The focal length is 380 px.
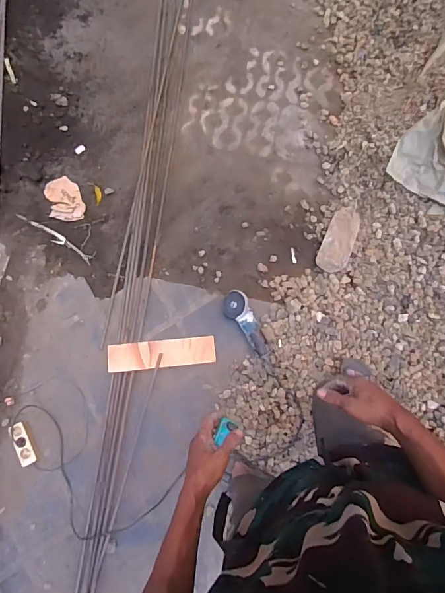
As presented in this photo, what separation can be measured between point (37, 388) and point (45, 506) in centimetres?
41.2

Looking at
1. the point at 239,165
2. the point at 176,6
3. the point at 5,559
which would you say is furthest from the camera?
the point at 176,6

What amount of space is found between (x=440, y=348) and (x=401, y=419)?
898 millimetres

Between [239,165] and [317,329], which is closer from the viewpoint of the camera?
[317,329]

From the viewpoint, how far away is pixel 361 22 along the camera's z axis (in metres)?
1.774

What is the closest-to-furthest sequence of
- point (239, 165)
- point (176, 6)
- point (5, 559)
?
point (5, 559), point (239, 165), point (176, 6)

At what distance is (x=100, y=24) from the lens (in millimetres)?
1887

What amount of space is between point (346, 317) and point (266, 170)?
28.56 inches

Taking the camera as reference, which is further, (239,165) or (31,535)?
(239,165)

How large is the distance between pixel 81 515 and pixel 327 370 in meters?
1.001

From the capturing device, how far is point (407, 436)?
530 millimetres

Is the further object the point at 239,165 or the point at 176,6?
the point at 176,6

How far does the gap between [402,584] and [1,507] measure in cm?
150.5

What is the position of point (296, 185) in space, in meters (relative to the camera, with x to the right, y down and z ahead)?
(0.328, -0.488, 1.689)

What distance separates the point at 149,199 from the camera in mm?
1646

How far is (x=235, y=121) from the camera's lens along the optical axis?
1.750m

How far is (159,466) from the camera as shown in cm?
138.7

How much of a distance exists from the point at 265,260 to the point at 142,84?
1.031 meters

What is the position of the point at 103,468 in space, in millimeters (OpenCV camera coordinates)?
(-418, 607, 1349)

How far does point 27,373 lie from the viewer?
4.799 ft

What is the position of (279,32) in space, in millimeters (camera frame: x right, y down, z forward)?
(272, -1256, 1822)

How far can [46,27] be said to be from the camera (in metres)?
1.886

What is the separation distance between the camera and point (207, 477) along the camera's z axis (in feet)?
1.863
